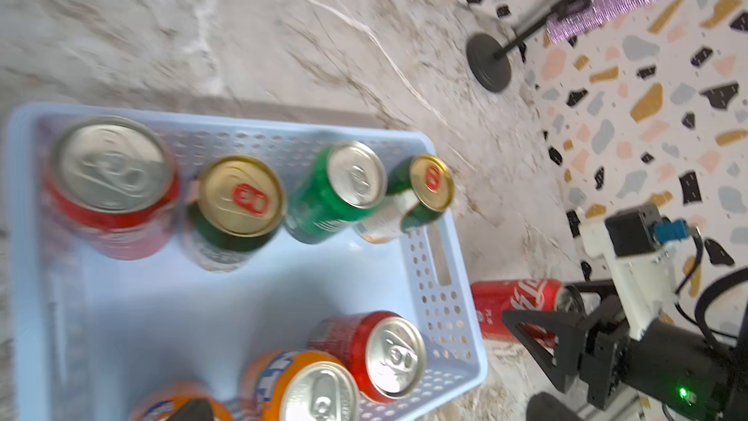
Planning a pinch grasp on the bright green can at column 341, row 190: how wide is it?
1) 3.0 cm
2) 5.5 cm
2
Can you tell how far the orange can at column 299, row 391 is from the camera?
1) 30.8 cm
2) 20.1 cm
2
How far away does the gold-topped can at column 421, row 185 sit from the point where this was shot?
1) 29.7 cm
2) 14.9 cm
1
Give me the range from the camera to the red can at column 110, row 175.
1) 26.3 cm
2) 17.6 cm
2
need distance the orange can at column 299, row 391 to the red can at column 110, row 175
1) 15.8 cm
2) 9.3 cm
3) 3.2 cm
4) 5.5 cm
1
